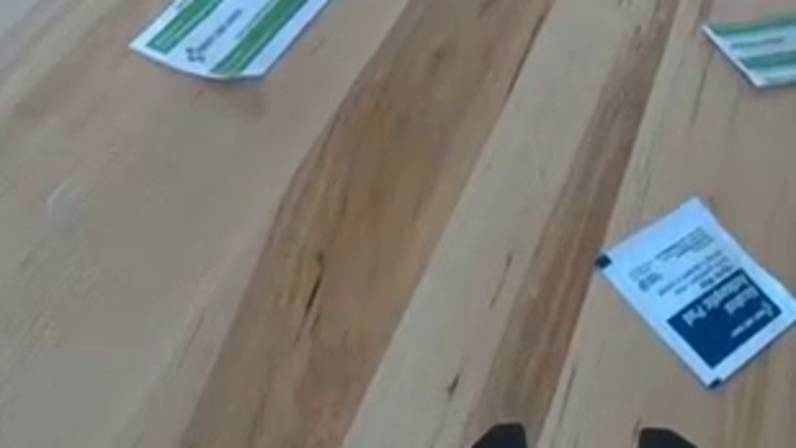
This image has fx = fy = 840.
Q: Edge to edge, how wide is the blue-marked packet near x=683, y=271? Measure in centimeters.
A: 5.1 centimeters
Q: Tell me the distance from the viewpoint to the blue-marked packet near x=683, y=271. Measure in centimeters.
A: 25.3 centimeters
